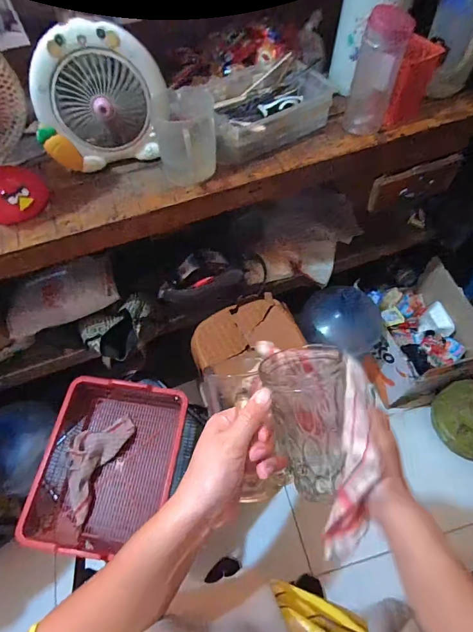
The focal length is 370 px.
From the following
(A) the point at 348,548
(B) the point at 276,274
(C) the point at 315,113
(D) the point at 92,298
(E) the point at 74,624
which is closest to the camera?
(E) the point at 74,624

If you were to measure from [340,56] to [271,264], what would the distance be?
0.557 metres

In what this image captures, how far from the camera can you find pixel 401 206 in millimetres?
1224

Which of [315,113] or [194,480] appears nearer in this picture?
[194,480]

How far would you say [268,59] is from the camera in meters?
0.906

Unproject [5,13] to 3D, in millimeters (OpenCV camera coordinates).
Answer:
(-412, -538, 655)

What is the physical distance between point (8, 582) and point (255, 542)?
837mm

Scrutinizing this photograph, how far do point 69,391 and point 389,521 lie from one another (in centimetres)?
85.2

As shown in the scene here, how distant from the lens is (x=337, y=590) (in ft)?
3.707

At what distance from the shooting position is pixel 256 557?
1.180 m

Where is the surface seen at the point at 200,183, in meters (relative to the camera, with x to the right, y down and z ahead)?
(-0.076, -0.283, 0.786)

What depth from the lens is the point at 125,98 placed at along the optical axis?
74.5cm

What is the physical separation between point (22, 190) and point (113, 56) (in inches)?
12.21

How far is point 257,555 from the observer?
118.0 centimetres

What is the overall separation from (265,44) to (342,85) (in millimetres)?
217

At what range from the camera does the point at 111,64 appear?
27.28 inches

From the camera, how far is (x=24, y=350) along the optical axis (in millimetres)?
1044

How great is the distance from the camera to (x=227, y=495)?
275 millimetres

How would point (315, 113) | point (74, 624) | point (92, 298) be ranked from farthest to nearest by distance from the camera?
point (92, 298) > point (315, 113) > point (74, 624)

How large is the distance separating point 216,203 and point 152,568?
699mm

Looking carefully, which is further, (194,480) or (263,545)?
(263,545)

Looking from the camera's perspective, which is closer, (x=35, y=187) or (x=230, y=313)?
(x=35, y=187)

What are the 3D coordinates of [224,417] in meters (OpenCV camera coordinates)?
(-0.010, 0.087, 0.315)
